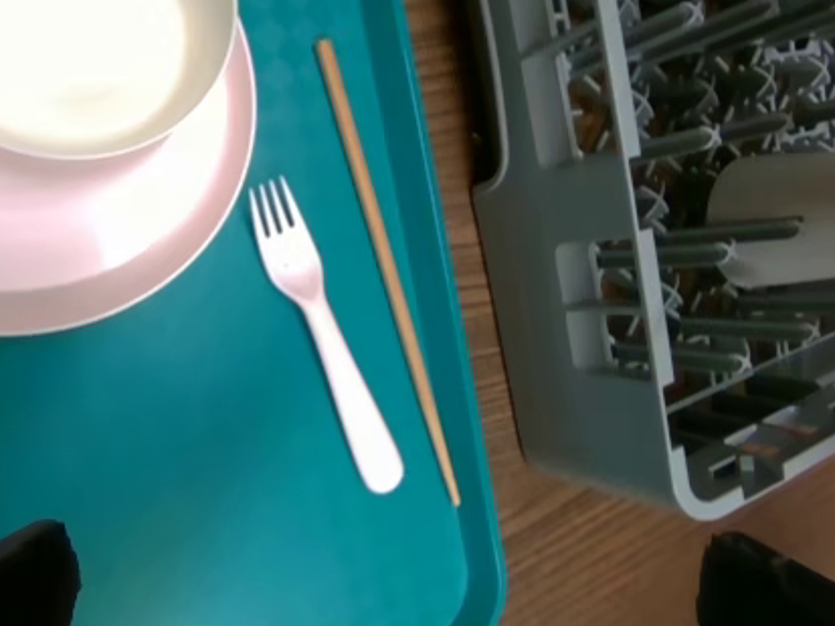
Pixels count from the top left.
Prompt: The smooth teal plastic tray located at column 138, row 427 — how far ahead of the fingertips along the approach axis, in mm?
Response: 162 mm.

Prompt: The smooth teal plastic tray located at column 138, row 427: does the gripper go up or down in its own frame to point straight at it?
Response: Down.

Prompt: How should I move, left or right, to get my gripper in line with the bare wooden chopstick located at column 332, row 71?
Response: Left.

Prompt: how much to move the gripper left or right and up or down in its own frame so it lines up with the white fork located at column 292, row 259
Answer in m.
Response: Left by 0.044 m, then down by 0.032 m.

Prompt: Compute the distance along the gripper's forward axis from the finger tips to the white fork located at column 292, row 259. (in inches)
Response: 8.3 in.

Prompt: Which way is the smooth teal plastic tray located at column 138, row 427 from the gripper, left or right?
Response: Left.

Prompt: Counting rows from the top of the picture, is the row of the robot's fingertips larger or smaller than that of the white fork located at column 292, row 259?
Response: Larger.

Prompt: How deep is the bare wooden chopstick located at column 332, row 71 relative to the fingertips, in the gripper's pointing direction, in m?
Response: 0.252 m.

